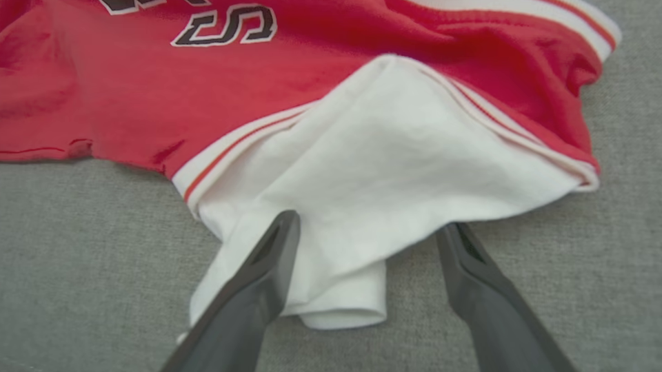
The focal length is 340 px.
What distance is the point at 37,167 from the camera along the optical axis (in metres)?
0.195

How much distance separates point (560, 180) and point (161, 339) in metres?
0.141

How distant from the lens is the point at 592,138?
0.354 feet

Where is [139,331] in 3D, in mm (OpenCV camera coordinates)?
(-71, 55, 129)

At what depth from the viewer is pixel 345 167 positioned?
3.76 inches

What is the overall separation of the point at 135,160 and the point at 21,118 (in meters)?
0.126

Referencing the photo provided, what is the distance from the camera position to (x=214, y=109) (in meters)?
0.142

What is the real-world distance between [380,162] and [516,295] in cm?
4.5

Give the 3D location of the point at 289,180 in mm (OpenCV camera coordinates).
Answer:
(-12, -1, 103)

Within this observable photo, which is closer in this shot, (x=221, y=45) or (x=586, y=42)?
(x=586, y=42)

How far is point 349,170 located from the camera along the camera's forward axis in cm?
9.5

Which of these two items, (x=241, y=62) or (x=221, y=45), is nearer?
(x=241, y=62)

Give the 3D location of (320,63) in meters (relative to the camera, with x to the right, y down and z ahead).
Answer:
(-0.004, -0.053, 0.148)

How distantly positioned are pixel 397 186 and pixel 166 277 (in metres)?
0.098

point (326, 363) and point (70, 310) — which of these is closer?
point (326, 363)

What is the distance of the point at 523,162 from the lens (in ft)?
0.289

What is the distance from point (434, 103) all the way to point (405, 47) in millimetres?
55

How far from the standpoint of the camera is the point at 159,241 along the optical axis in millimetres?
143

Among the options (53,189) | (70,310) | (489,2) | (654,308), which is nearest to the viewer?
(654,308)

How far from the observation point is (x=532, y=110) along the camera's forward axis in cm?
10.6

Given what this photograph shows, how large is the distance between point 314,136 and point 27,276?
0.158m

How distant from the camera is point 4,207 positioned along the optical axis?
190 mm

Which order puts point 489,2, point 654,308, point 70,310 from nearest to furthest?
point 654,308 < point 489,2 < point 70,310
